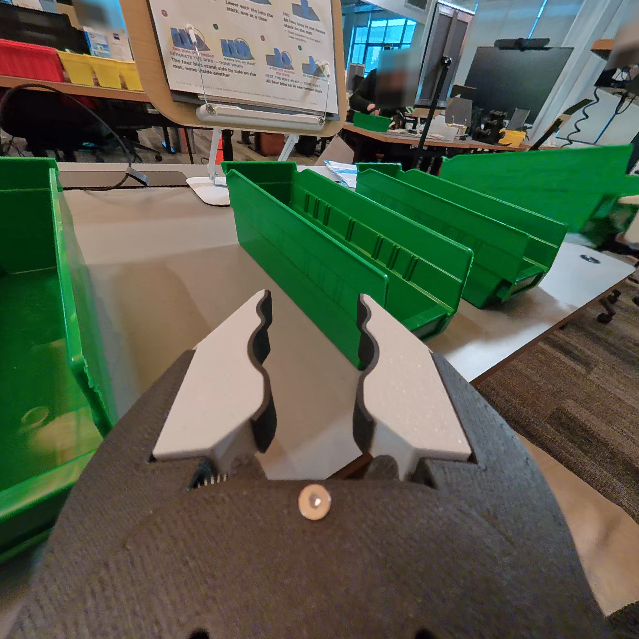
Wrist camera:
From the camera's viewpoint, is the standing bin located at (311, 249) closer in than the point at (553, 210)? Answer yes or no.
yes
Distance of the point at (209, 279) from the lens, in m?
It's about 0.313 m away.
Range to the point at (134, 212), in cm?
Roughly 41.7 cm from the viewpoint.
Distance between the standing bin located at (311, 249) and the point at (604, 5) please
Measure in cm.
Close to 784.9 cm.
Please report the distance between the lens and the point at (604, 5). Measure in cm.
That's 427.8 cm.
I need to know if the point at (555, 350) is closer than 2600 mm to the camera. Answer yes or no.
yes
